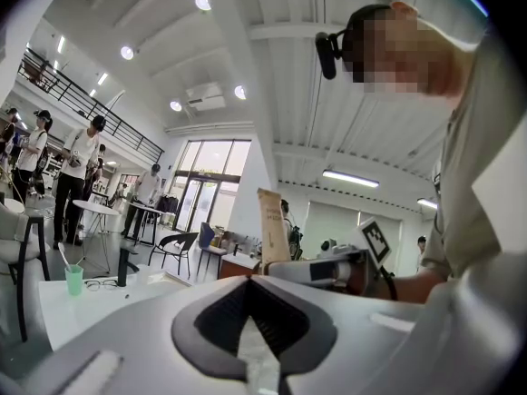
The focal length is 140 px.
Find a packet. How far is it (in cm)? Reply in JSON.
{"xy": [273, 231], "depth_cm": 19.1}
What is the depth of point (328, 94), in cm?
118.1
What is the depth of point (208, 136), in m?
5.253
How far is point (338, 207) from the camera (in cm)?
366.1
